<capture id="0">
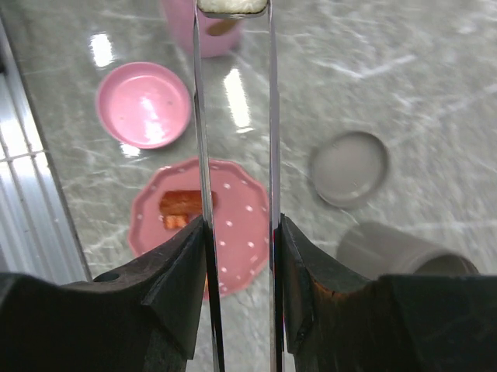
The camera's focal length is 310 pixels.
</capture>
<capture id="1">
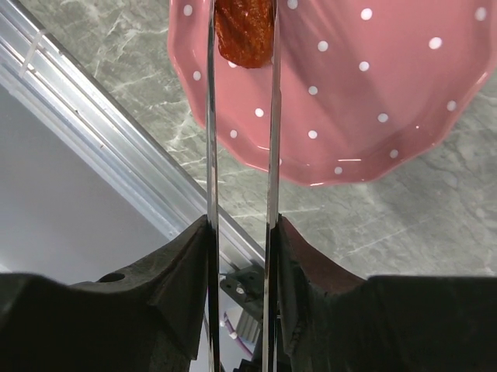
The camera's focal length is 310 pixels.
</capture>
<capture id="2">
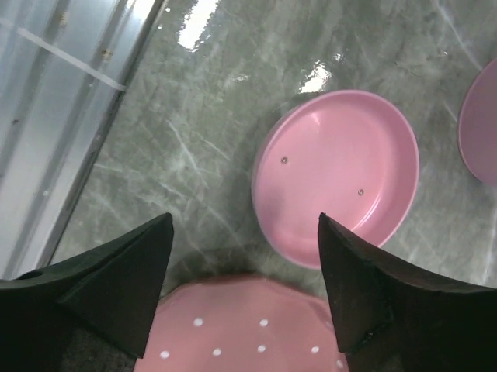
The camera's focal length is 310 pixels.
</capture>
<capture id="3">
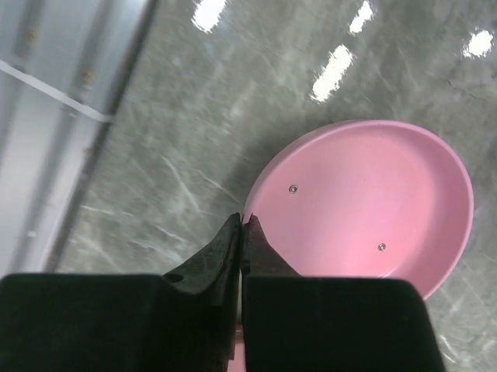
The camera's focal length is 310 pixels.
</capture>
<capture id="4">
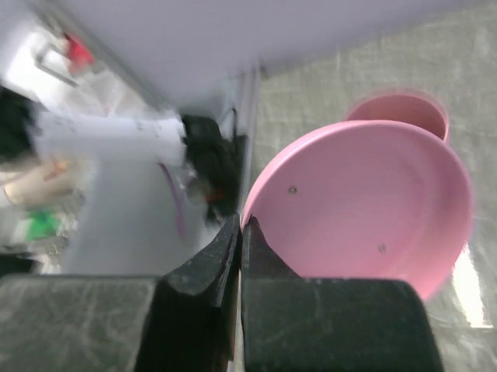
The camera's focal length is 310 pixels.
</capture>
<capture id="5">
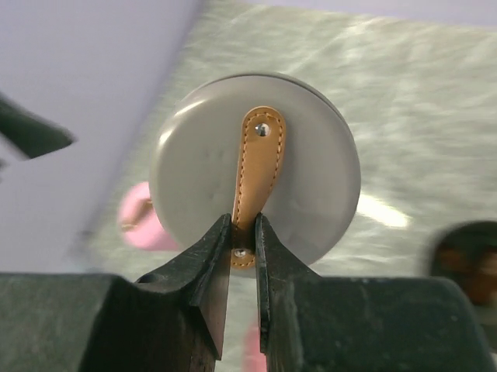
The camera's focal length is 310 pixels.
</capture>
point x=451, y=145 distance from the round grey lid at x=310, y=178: 35.9cm
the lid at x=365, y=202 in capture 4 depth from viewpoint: 16.0cm
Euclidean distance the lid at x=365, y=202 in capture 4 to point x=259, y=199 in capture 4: 6.0cm
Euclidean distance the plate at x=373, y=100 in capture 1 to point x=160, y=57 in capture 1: 16.5cm
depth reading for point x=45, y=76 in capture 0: 39.4cm
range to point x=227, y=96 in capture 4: 69.3cm
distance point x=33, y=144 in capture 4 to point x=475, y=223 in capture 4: 55.9cm
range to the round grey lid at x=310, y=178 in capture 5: 14.2cm
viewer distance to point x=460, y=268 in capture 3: 19.1cm
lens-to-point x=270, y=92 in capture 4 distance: 63.8cm
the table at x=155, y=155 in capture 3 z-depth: 16.5cm
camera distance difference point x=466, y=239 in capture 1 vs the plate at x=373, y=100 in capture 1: 5.1cm
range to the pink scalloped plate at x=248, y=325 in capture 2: 23.6cm
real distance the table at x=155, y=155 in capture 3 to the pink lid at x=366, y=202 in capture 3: 11.4cm
